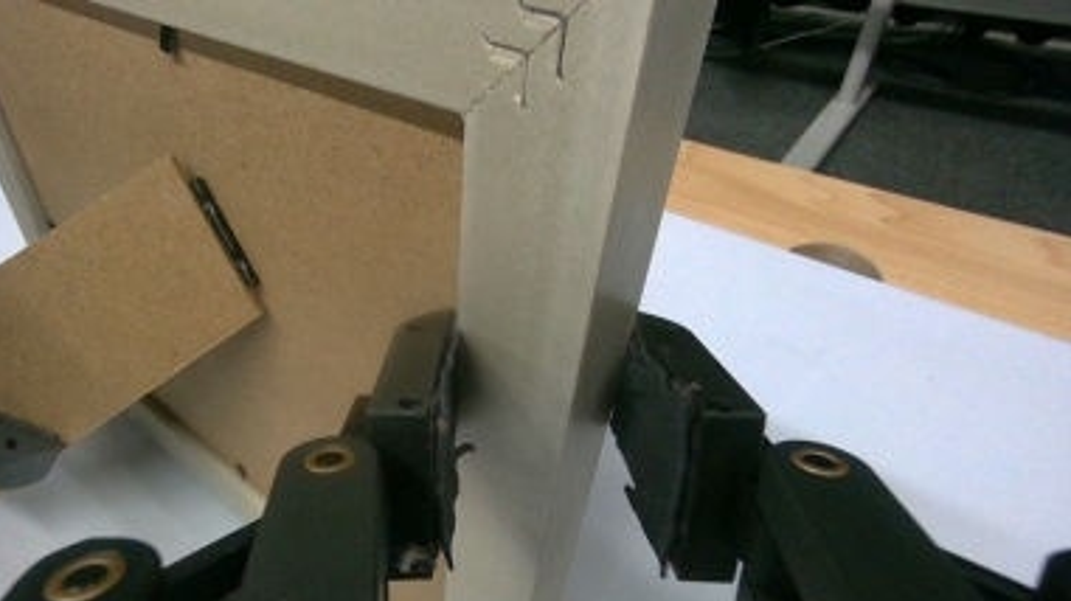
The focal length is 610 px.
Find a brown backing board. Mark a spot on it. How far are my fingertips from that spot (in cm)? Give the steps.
Where the fingertips would meet: pixel (525, 372), depth: about 11.2 cm
Brown backing board: pixel (77, 327), depth: about 17.3 cm
Forward = object depth - fingertip depth = 17.3 - 11.2 = 6.1 cm
Right of the fingertips: about -12.3 cm
Down from the fingertips: about -0.9 cm
Distance = sqrt(forward^2 + right^2 + down^2) = sqrt(6.1^2 + (-12.3)^2 + (-0.9)^2) = 13.8 cm
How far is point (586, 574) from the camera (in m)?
0.21
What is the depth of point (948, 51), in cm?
150.6
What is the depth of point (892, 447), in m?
0.23
